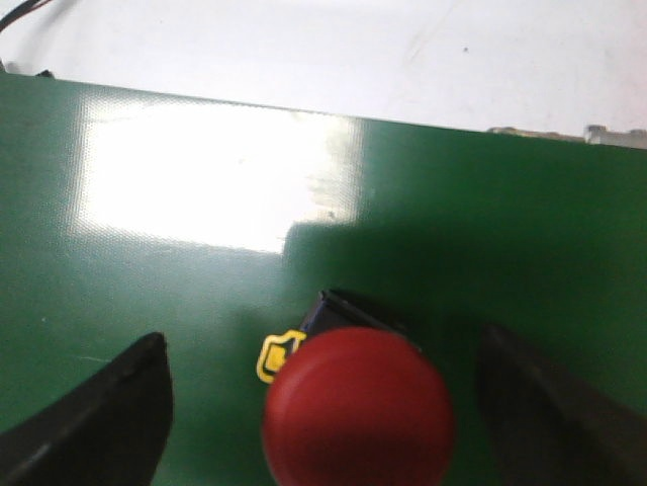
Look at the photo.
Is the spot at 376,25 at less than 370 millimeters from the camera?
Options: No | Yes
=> Yes
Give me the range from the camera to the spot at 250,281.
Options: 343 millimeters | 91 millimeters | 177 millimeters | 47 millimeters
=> 177 millimeters
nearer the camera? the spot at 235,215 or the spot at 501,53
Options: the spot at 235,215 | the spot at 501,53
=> the spot at 235,215
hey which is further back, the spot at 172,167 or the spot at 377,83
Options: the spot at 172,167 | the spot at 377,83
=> the spot at 377,83
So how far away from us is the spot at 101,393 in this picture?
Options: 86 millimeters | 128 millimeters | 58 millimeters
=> 86 millimeters
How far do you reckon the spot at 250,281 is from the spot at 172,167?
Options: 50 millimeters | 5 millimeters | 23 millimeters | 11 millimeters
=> 50 millimeters
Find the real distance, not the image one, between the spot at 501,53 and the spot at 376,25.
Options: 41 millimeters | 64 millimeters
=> 64 millimeters
